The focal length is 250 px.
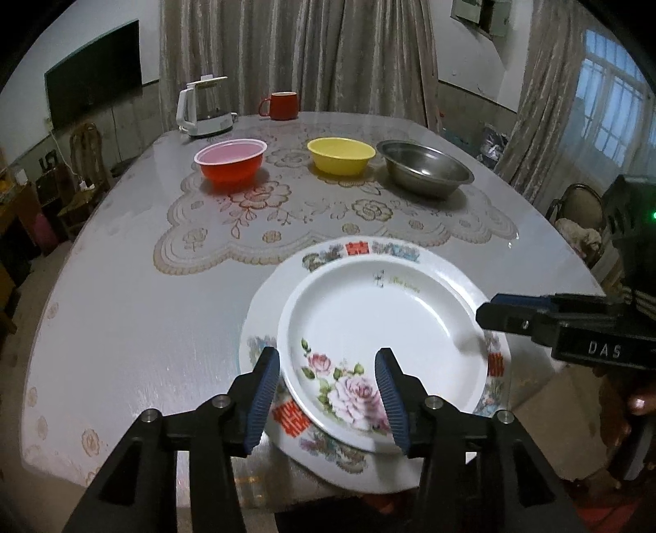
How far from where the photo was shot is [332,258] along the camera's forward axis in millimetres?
210

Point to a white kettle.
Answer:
(203, 109)

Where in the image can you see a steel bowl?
(424, 168)

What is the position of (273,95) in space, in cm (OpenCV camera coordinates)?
(-15.6, -56.7, 58.0)

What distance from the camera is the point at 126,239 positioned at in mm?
264

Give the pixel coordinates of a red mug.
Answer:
(281, 105)

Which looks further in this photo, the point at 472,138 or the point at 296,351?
the point at 472,138

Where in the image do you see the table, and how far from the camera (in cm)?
(123,320), 19.0 cm

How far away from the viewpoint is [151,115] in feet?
4.027

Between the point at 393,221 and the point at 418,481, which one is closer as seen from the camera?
the point at 418,481

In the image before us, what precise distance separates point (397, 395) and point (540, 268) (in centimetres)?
38.7

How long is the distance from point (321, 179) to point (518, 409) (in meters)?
0.403

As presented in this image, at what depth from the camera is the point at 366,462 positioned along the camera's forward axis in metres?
0.113

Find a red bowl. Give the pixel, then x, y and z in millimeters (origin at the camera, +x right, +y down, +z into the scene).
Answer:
[231,164], at (-130, -166, 298)

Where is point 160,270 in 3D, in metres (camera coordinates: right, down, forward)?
(-0.182, -0.017, 0.233)

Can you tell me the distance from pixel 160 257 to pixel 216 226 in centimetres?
7.9

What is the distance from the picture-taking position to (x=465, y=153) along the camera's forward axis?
622mm

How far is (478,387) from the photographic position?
5.60 inches

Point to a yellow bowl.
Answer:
(341, 158)

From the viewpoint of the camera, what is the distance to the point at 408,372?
0.561ft

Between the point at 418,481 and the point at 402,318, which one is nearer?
the point at 418,481

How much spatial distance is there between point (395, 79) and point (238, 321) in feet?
6.453

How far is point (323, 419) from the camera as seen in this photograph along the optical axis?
12.7cm
